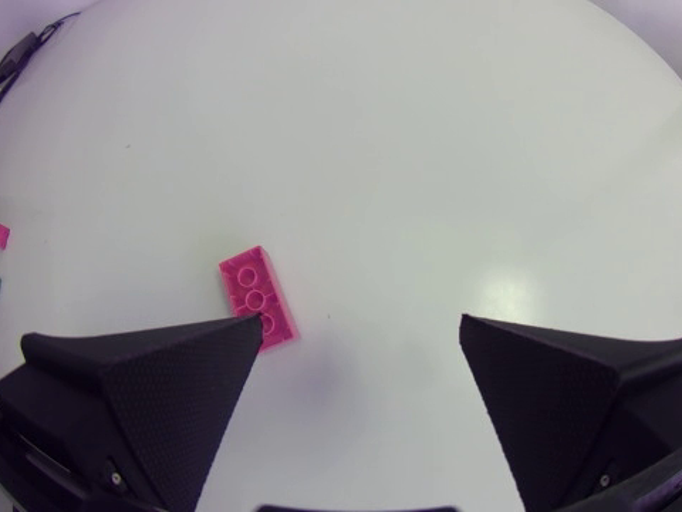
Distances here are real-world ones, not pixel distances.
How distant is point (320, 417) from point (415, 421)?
0.06 m

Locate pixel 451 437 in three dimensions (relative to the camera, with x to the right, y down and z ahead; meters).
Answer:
(0.070, 0.121, 0.181)

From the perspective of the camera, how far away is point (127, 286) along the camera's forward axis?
8.98 inches

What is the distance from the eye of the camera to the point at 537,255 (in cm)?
20.7

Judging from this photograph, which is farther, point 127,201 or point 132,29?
point 132,29

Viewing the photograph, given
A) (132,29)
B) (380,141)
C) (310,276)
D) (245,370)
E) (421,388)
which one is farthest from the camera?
(132,29)

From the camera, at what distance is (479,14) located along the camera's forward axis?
28.4 cm

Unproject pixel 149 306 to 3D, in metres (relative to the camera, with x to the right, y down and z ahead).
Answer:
(-0.151, 0.041, 0.222)

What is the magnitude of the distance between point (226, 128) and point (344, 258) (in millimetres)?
158

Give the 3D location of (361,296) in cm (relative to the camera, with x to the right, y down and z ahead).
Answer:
(1.3, 2.7, 21.1)

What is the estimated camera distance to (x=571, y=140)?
0.23 metres

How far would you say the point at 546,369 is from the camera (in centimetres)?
6.1

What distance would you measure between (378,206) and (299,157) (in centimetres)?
7.5

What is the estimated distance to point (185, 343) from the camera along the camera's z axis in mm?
69

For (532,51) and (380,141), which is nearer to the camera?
(380,141)

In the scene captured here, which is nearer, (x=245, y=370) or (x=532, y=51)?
(x=245, y=370)

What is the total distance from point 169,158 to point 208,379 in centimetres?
24.6

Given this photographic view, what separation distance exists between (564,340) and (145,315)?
0.862 ft

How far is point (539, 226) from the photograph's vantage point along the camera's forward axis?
0.698ft

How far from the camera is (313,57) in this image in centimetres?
27.3

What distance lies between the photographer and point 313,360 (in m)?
0.20

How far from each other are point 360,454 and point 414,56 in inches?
13.37

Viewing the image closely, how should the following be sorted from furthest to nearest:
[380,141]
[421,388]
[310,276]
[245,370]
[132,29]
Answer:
[132,29], [380,141], [310,276], [421,388], [245,370]
